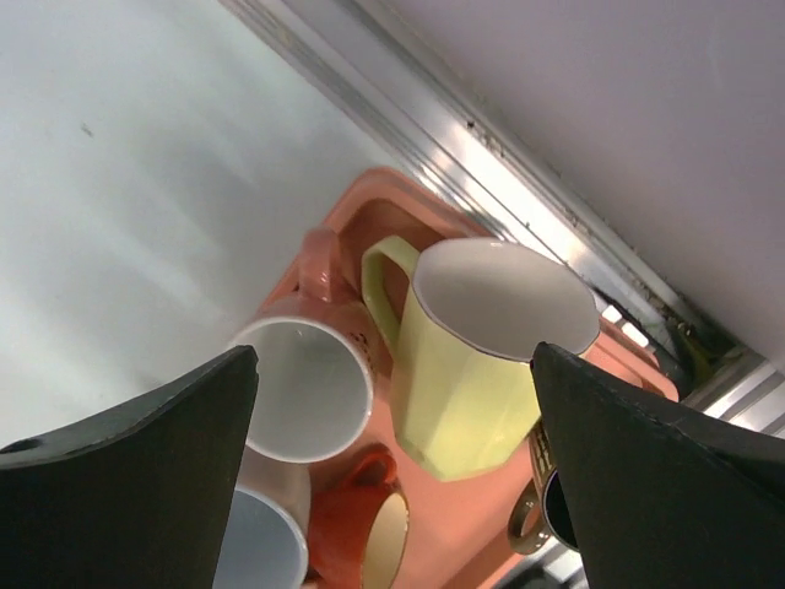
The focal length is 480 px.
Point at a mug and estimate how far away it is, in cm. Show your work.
Position in the image: (486, 300)
Edge pixels: (465, 238), (514, 449)
Apparent size = √((514 - 465)² + (449 - 238)²) = 217 px
Real size ≈ 10.2 cm
Distance from the camera = focal length × real size / apparent size = 480 × 10.2 / 217 = 22.6 cm
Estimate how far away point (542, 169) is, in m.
0.33
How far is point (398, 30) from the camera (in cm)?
29.7
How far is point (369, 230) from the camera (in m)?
0.27
